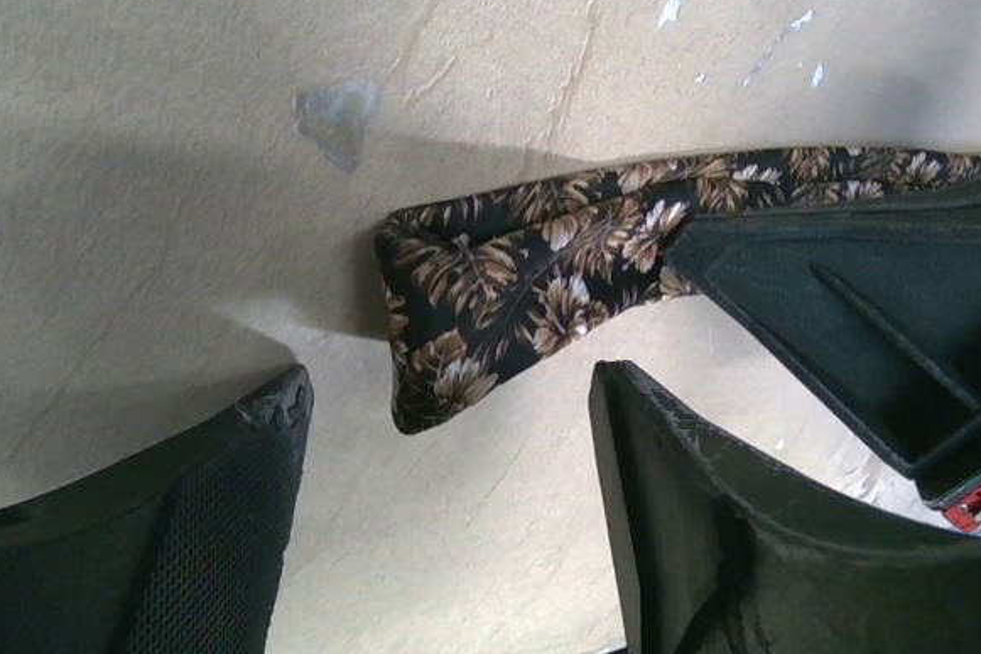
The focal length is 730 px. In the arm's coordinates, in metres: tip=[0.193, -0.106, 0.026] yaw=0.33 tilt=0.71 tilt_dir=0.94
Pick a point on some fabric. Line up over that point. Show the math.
Fabric: pixel (524, 261)
Spot straight below the gripper: (464, 378)
Offset right in the picture ≈ 0.017 m
Offset up in the picture ≈ 0.021 m
Picture right, in the arm's axes = (cos(yaw), sin(yaw)) = (cos(0.33), sin(0.33)) = (0.946, 0.324)
Picture up, in the arm's axes = (-sin(yaw), cos(yaw)) = (-0.324, 0.946)
Move = offset right × picture right + offset up × picture up = 0.017 × (0.946, 0.324) + 0.021 × (-0.324, 0.946) = (0.009, 0.025) m
Goal = tip + move = (0.193, -0.106) + (0.009, 0.025) = (0.202, -0.081) m
Length of the move = √(0.009² + 0.025²) = 0.027 m
Lined up before moving (within 0.02 m)? 0.027 ≥ 0.02, so no
